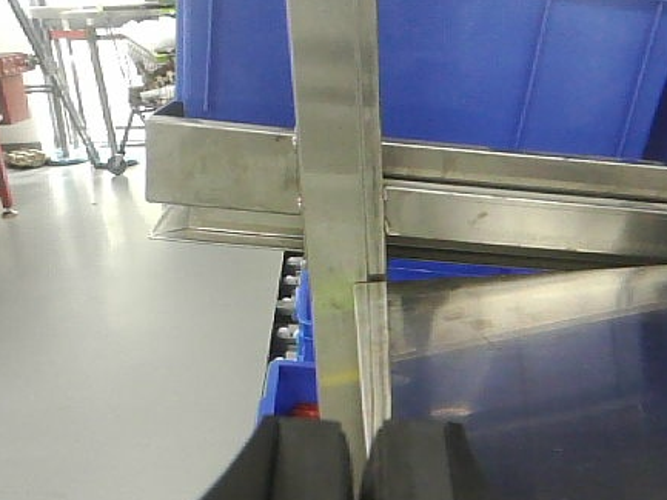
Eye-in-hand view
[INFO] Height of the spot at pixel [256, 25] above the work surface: 17.4 centimeters
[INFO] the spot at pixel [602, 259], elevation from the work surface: 0.0 centimeters
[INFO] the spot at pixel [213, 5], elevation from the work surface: 18.9 centimeters
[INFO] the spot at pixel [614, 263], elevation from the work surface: 0.0 centimeters
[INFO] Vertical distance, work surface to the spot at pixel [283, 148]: 9.0 centimeters
